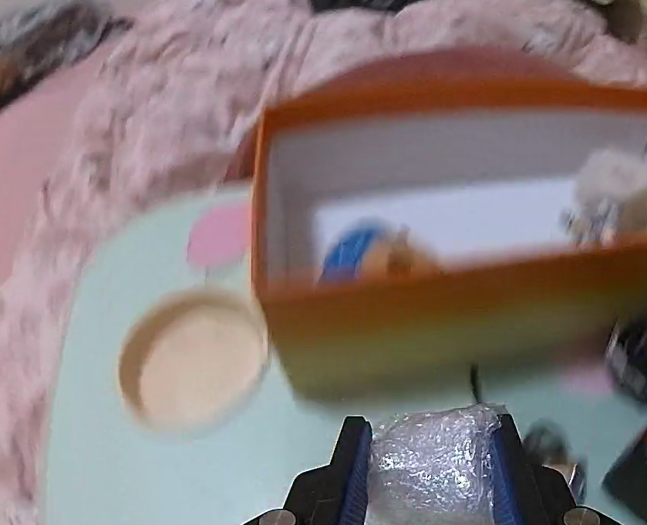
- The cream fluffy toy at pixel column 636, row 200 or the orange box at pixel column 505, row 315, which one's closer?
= orange box
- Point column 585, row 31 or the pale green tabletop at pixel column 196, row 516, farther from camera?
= point column 585, row 31
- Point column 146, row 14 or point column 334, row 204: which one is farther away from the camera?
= point column 146, row 14
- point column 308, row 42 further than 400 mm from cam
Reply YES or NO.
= YES.
